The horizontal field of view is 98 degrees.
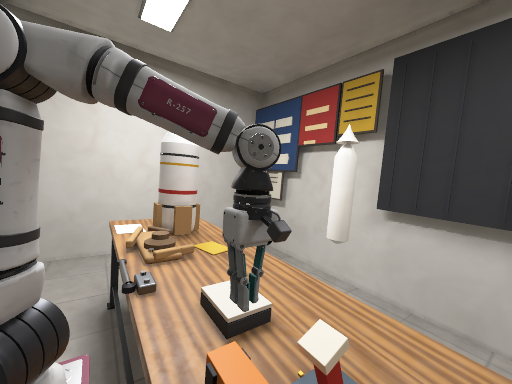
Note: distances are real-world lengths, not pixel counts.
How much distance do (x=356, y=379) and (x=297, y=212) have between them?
10.360 ft

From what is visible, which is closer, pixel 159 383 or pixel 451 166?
pixel 159 383

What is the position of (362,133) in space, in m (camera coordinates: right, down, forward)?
(1.283, -0.705, 2.704)

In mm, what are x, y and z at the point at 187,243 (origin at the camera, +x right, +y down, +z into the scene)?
(-489, 368, 1601)

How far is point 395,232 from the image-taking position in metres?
2.51

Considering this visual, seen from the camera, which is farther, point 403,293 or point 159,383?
point 403,293

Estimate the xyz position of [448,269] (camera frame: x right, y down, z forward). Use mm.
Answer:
(1830, 737, 2133)

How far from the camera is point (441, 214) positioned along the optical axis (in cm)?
207.3

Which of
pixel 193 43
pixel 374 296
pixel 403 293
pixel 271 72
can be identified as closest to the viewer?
pixel 403 293

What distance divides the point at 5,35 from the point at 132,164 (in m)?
3.49

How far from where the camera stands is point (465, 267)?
2.04 metres

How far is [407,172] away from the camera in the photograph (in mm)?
2305

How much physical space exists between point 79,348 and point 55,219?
6.660ft

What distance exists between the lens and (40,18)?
264.3 cm

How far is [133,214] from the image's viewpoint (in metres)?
3.43

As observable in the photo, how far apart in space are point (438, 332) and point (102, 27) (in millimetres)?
4976

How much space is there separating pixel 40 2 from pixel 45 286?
3.04 meters

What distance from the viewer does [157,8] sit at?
2316 millimetres

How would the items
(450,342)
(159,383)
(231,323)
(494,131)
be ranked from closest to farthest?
(159,383)
(231,323)
(494,131)
(450,342)

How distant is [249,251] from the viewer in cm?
153.6

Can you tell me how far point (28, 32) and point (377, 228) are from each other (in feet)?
9.91

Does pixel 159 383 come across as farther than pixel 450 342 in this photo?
No

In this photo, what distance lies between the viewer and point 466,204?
6.351 feet
